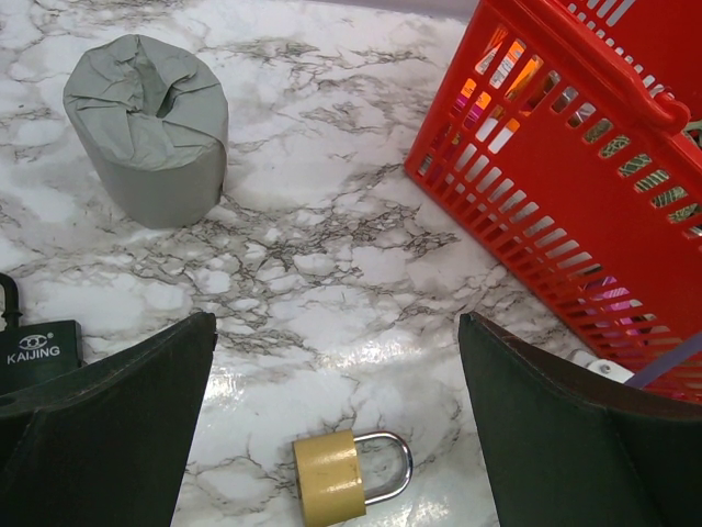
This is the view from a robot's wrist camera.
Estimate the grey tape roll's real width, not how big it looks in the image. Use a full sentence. Side to side, the width of the grey tape roll is about 0.105 metres.
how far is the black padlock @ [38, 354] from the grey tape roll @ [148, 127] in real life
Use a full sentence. The grey tape roll and the black padlock are 0.178 metres apart.
